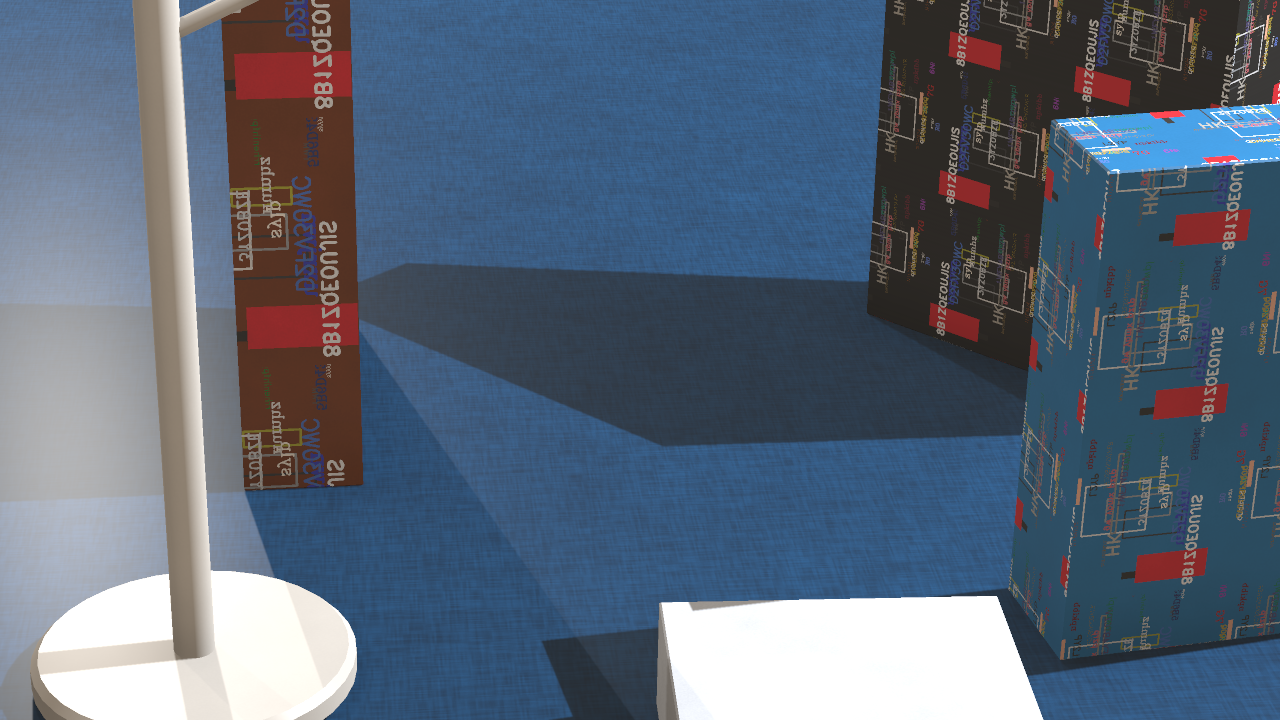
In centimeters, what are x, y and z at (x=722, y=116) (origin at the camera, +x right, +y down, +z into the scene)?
(5.2, -15.2, 168.4)

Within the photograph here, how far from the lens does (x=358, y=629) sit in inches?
44.18

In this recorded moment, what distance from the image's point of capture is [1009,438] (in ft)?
4.239

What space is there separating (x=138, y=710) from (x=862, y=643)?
0.280 meters

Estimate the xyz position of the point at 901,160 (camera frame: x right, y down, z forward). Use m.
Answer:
(0.133, -0.101, 1.370)

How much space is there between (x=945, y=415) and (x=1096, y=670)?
234mm

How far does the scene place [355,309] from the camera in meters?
1.197

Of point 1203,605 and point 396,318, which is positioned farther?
point 396,318

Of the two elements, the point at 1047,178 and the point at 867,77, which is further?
the point at 867,77

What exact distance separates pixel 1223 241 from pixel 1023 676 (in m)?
0.187

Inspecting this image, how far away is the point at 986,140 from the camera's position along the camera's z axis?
1331 mm

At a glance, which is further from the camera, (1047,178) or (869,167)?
(869,167)

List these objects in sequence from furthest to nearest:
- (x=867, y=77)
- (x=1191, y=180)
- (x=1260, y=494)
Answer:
(x=867, y=77), (x=1260, y=494), (x=1191, y=180)

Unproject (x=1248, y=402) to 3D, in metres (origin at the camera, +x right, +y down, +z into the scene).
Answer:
(0.243, 0.017, 1.078)

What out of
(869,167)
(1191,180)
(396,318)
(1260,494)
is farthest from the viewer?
(869,167)

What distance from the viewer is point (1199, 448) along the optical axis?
108.2cm

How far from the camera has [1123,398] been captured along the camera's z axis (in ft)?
3.487

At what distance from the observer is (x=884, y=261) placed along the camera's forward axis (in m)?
1.399

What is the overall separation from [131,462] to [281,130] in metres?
0.193

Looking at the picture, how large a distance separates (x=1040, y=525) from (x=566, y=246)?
0.448 metres

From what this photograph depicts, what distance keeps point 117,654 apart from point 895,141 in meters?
0.503

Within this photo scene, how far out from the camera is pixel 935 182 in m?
1.360

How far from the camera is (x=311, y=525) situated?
1.201 meters
